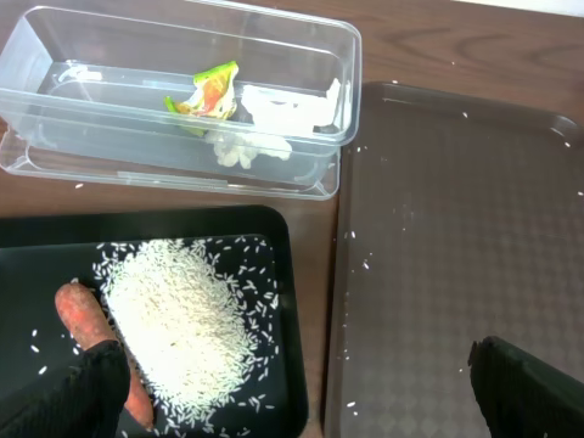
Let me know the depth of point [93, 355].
Around 83 millimeters.
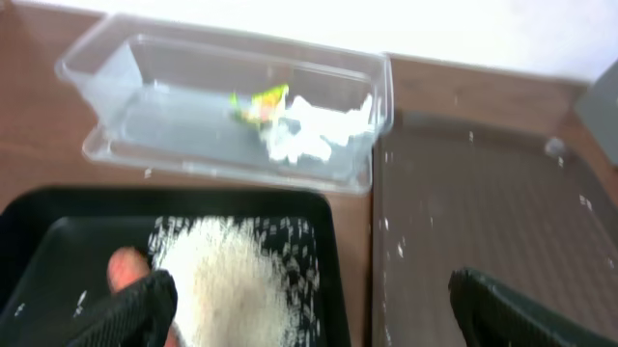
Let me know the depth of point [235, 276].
Around 278 millimeters.
